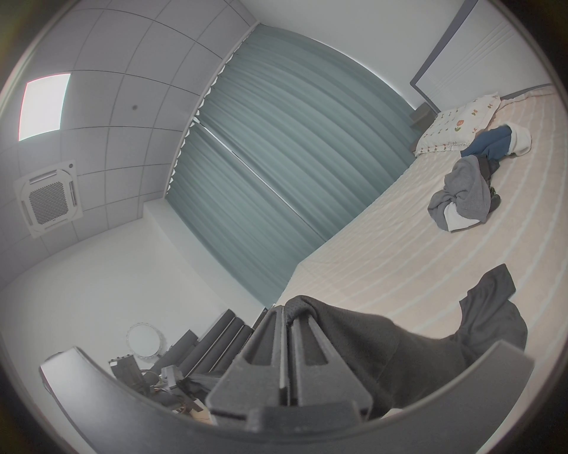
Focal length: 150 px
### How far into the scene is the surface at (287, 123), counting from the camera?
4.8 ft

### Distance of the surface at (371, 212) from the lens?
3.3 ft

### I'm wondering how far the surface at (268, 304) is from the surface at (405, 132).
10.0 ft

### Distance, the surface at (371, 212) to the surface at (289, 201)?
3.1 ft

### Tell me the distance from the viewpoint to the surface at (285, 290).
4.1 ft

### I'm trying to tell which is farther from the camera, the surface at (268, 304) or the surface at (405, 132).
the surface at (268, 304)

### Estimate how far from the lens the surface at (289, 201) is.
5.7 ft

